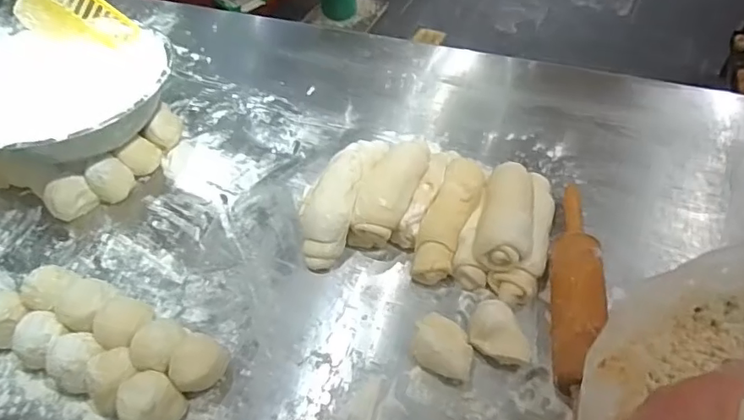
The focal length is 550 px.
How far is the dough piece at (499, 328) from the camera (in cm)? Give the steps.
Edge pixels: (500, 300), (500, 363)
Physical size ~ 6.4 cm
Size in pixels = 363 - 300 = 63 px
Distance = focal length * physical size / size in pixels = 550 * 6.4 / 63 = 55.9 cm
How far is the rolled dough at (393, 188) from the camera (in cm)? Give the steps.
Edge pixels: (411, 140), (358, 247)
Physical size ~ 14.5 cm
Size in pixels = sqrt((411 - 358)**2 + (247 - 140)**2) = 119 px
Distance = focal length * physical size / size in pixels = 550 * 14.5 / 119 = 67.0 cm
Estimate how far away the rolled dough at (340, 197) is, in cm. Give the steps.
Edge pixels: (367, 140), (310, 269)
Physical size ~ 17.1 cm
Size in pixels = sqrt((367 - 310)**2 + (269 - 140)**2) = 141 px
Distance = focal length * physical size / size in pixels = 550 * 17.1 / 141 = 66.7 cm
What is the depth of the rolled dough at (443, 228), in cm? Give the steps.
Edge pixels: (471, 159), (420, 283)
Physical size ~ 15.9 cm
Size in pixels = sqrt((471 - 420)**2 + (283 - 159)**2) = 134 px
Distance = focal length * physical size / size in pixels = 550 * 15.9 / 134 = 65.3 cm
